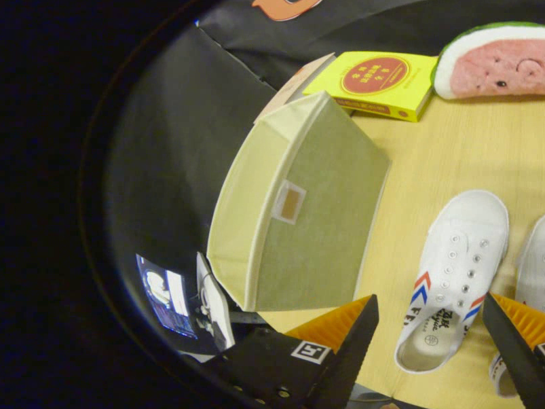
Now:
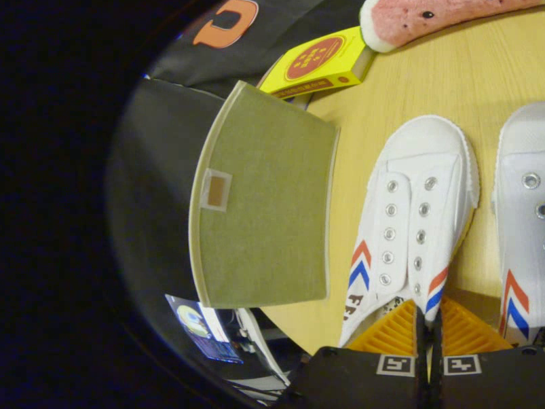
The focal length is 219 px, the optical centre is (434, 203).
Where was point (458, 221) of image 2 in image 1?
[496, 268]
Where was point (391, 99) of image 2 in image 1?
[449, 152]
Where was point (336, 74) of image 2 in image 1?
[399, 107]
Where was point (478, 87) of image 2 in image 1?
[520, 166]
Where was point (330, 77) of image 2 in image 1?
[392, 107]
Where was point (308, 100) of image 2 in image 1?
[354, 116]
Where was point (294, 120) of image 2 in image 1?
[363, 148]
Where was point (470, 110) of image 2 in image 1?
[511, 184]
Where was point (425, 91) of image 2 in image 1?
[480, 156]
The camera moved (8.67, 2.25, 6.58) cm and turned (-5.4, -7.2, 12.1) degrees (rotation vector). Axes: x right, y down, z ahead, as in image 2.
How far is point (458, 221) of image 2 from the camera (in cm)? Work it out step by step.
Same point in image 1: (496, 268)
Lens distortion: too large to triangulate
Estimated depth: about 13.2 cm
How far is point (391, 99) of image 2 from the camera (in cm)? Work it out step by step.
Same point in image 1: (449, 152)
Lens distortion: too large to triangulate
Estimated depth: about 22.5 cm
